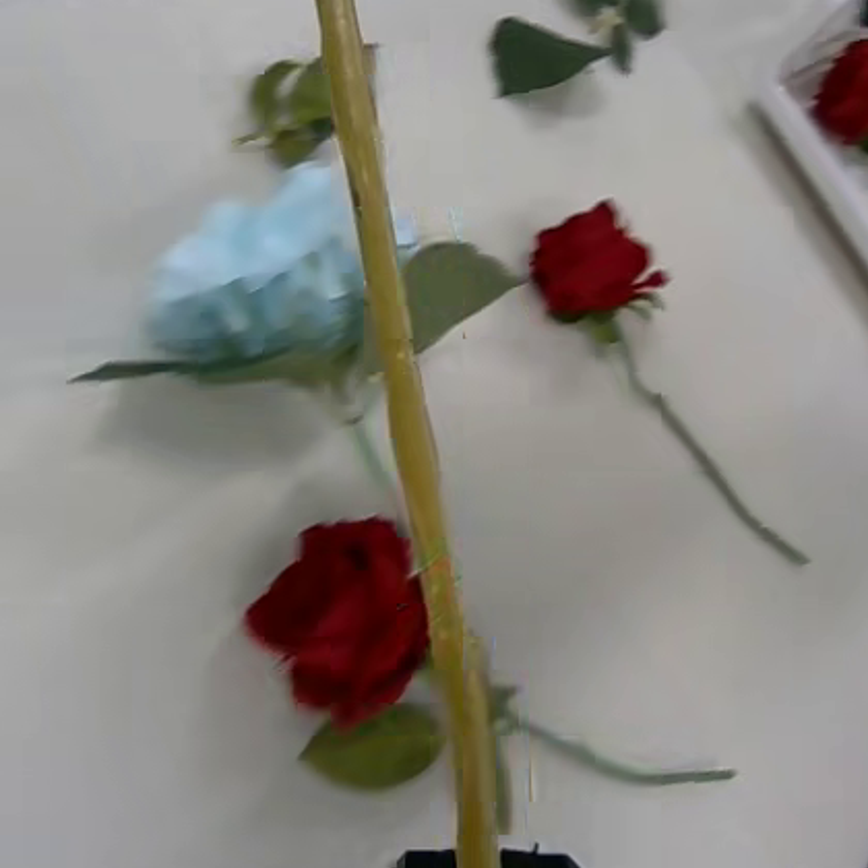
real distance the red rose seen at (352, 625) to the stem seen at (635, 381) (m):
0.31
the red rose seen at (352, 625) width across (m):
0.06
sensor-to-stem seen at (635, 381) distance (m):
0.57
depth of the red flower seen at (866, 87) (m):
0.74
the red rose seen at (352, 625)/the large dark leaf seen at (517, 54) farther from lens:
large dark leaf
